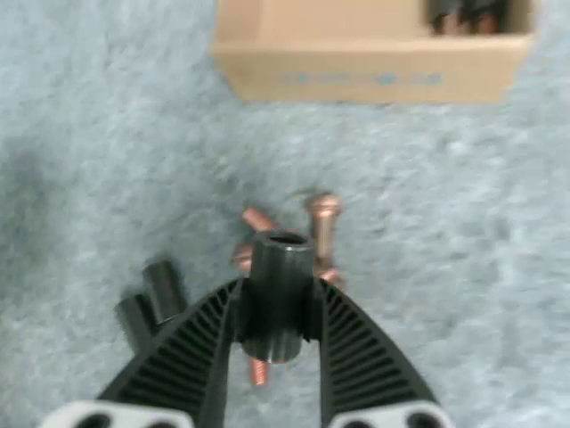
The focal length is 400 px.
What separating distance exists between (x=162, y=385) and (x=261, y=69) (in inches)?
6.84

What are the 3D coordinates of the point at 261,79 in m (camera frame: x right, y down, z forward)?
(-0.019, -0.075, 0.225)

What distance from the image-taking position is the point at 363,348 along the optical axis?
9.6cm

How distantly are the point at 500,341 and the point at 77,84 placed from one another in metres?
0.32

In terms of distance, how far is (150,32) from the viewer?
0.29 m

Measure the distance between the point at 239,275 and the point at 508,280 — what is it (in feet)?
0.46

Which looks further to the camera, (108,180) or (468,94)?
(108,180)

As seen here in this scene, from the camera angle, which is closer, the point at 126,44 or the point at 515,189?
the point at 515,189

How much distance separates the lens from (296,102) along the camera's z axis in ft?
0.81

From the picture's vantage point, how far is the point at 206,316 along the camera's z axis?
4.15 inches

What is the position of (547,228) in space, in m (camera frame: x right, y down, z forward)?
(0.122, 0.007, 0.196)

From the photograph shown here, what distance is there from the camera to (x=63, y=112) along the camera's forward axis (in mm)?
296

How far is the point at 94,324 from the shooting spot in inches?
9.86

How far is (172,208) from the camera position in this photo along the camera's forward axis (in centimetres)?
25.4

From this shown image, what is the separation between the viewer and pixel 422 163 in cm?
21.9

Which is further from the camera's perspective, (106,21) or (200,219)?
(106,21)

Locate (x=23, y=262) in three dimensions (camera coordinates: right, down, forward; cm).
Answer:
(-18.6, 3.3, 27.6)

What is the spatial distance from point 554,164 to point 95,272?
271 millimetres

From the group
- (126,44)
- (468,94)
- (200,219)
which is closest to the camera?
(468,94)

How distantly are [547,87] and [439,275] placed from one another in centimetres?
11.4

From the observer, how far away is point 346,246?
22.0 cm

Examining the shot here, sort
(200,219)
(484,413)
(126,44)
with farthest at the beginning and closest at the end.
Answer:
(126,44), (200,219), (484,413)

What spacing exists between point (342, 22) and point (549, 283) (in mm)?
185
